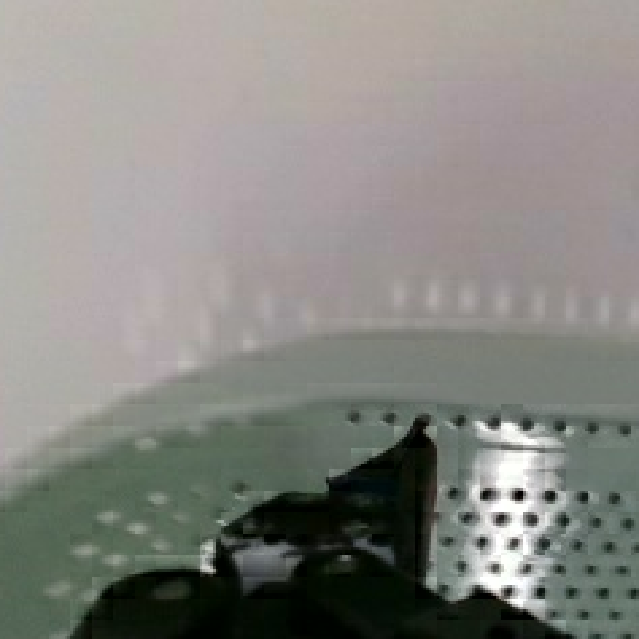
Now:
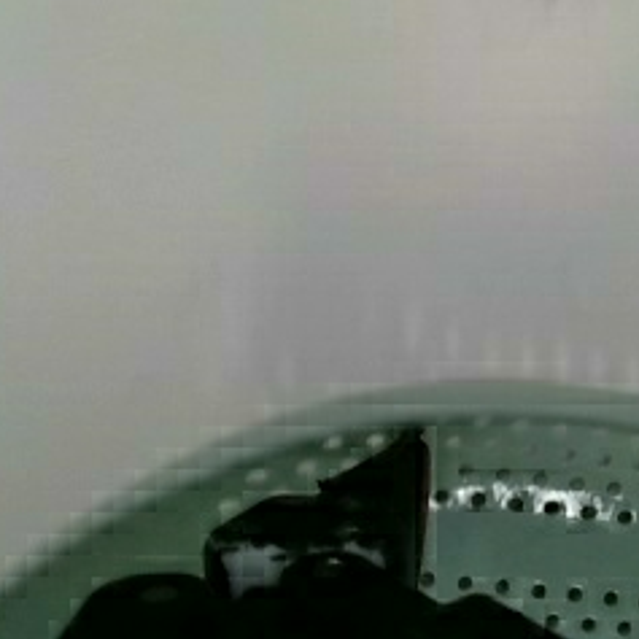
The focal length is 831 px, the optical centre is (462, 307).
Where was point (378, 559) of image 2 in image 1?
on the gripper
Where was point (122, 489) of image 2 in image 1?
out of view
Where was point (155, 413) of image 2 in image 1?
out of view
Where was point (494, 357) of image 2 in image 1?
out of view
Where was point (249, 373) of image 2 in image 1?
out of view
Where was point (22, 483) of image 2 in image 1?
out of view
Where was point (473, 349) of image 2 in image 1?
out of view
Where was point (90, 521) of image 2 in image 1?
out of view
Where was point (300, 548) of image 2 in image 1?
on the gripper
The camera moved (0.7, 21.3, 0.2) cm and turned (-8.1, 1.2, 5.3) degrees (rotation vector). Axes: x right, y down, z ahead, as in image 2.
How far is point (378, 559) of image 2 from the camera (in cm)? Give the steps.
Match in image 1: it moves with the camera, so can't triangulate
Estimated depth ≈ 10.9 cm
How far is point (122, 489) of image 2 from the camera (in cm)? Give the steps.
Match in image 1: out of view, so can't triangulate
Estimated depth ≈ 20.3 cm
